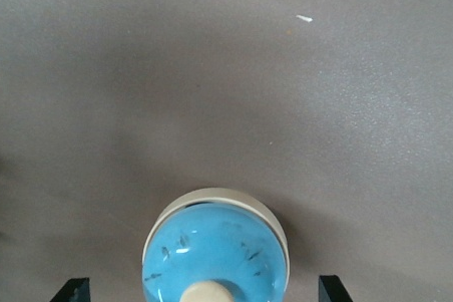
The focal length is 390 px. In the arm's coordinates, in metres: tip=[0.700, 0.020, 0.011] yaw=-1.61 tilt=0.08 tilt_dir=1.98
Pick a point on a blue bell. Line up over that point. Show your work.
Blue bell: pixel (215, 281)
Where the gripper would land: (204, 283)
Error right in the picture ≈ 0.007 m
Error up in the picture ≈ 0.012 m
Picture right, in the arm's axes = (cos(yaw), sin(yaw)) = (cos(-1.61), sin(-1.61)) = (-0.039, -0.999)
Picture up, in the arm's axes = (-sin(yaw), cos(yaw)) = (0.999, -0.039)
Move = error right × picture right + error up × picture up = 0.007 × (-0.039, -0.999) + 0.012 × (0.999, -0.039) = (0.012, -0.007) m
Target = tip + move = (0.700, 0.020) + (0.012, -0.007) = (0.712, 0.013) m
Length of the move = √(0.012² + (-0.007)²) = 0.014 m
Already lined up (within 0.02 m)? 0.014 < 0.02, so yes
